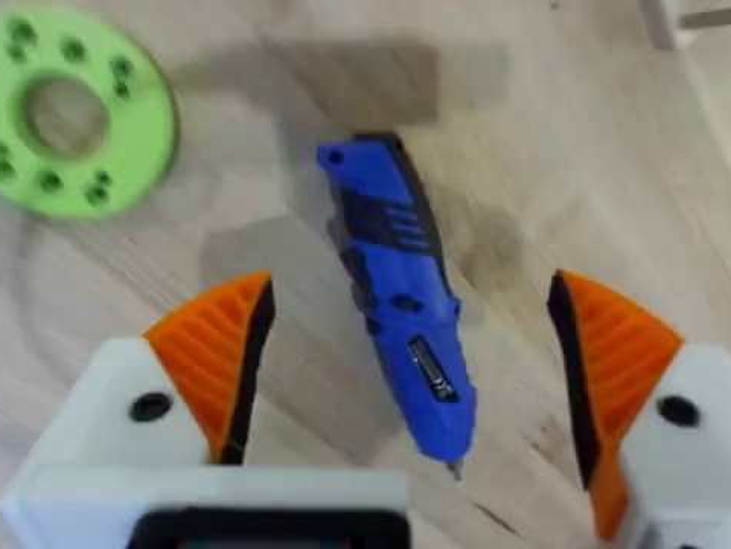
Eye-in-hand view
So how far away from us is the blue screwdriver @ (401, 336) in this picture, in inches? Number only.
12.0
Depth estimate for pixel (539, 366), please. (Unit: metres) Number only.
0.382
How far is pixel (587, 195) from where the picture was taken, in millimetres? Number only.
346
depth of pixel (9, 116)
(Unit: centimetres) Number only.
24.6
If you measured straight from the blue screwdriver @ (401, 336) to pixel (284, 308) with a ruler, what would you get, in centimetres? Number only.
7.2
